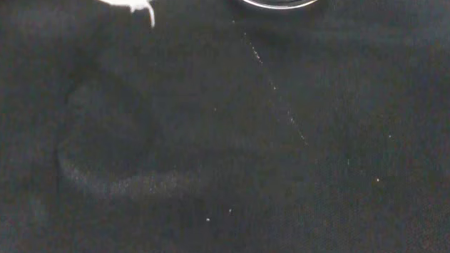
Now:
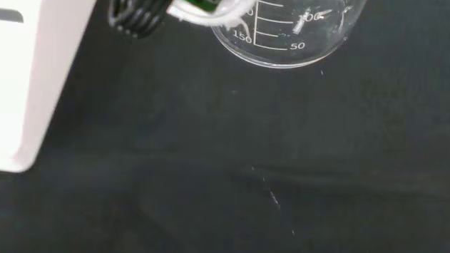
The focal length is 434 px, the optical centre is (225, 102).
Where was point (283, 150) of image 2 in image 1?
[270, 2]
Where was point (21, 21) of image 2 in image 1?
out of view
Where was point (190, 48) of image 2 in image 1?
out of view
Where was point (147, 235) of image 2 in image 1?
[109, 90]
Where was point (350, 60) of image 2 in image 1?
out of view
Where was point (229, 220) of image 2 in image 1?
[204, 77]
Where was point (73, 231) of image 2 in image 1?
[27, 84]
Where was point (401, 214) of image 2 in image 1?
[402, 73]
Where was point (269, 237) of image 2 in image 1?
[248, 95]
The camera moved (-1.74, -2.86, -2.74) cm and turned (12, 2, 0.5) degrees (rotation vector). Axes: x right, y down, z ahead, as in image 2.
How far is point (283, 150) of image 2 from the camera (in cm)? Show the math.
Match in image 1: (270, 2)
Lens distortion: small
With the camera's turn undone = (270, 2) rotated by (-12, -2, -0.5) degrees = (253, 94)
Disparity in y = 94 − 150 = -56 px
Pixels from centre = 94 − 102 = -8 px
Depth = (focal length × move down − pixels from centre × move ahead) / disparity = (434 × (-2.86) − (-8) × (-2.74)) / (-56) = (-1241.24 − 21.92) / (-56) = -1263.16 / (-56) = 22.6 cm
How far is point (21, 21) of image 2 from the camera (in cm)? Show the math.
Match in image 1: out of view, so can't triangulate
Depth by eye ≈ 20.2 cm
